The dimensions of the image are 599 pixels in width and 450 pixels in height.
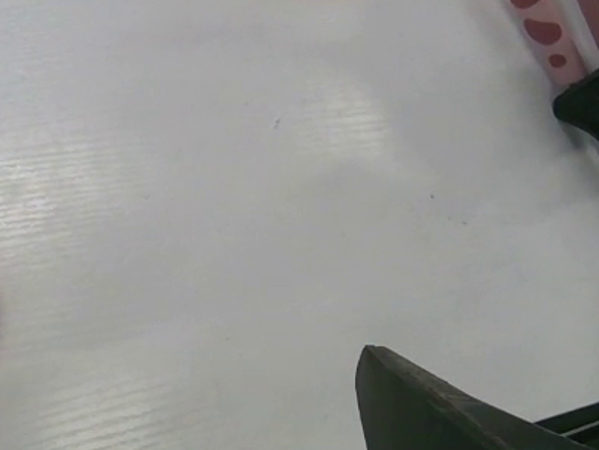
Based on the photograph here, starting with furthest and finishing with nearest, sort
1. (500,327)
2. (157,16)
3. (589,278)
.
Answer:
(589,278), (500,327), (157,16)

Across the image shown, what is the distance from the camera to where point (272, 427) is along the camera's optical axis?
33.9 cm

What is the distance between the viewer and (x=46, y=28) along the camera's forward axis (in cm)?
30.9

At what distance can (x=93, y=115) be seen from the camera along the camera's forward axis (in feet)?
1.033

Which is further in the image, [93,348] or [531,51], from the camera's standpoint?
[531,51]

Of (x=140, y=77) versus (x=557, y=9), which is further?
(x=557, y=9)

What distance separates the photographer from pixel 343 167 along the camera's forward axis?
0.367m

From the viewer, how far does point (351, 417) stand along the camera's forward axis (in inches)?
14.08

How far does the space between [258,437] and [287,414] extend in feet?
0.064

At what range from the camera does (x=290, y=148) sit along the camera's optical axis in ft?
1.166

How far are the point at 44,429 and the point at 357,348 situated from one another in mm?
168

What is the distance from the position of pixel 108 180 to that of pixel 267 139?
0.086 metres

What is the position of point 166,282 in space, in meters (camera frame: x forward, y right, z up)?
(0.322, -0.066, -0.029)

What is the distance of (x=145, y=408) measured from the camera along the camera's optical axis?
0.313 meters

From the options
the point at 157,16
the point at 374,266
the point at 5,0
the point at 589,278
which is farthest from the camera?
the point at 589,278

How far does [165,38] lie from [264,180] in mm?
87

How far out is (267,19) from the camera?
35.6 centimetres

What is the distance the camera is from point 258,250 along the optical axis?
34.3cm

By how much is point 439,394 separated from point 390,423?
18mm

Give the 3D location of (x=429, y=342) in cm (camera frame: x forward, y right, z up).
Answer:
(38.1, 7.1, -6.6)

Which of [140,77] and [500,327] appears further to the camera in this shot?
[500,327]

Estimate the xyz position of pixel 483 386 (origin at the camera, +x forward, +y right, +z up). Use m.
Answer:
(0.393, 0.104, -0.093)

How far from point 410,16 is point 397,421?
31.2 cm
